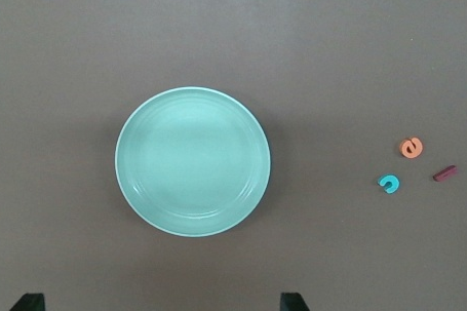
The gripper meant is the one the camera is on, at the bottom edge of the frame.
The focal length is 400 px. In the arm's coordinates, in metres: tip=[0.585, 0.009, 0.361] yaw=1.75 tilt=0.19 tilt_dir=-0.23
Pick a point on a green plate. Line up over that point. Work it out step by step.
Green plate: pixel (191, 152)
Going straight down, the gripper lands at: (201, 125)
Gap right in the image ≈ -0.014 m
Gap up in the image ≈ -0.035 m
Image right, in the arm's axes = (cos(yaw), sin(yaw)) = (cos(1.75), sin(1.75)) = (-0.178, 0.984)
Image up, in the arm's axes = (-sin(yaw), cos(yaw)) = (-0.984, -0.178)
Move = gap right × image right + gap up × image up = -0.014 × (-0.178, 0.984) + (-0.035) × (-0.984, -0.178) = (0.037, -0.008) m
Target = tip + move = (0.585, 0.009) + (0.037, -0.008) = (0.622, 0.001) m
Length of the move = √(0.037² + (-0.008)²) = 0.038 m
Already lined up (within 0.02 m)? 0.038 ≥ 0.02, so no
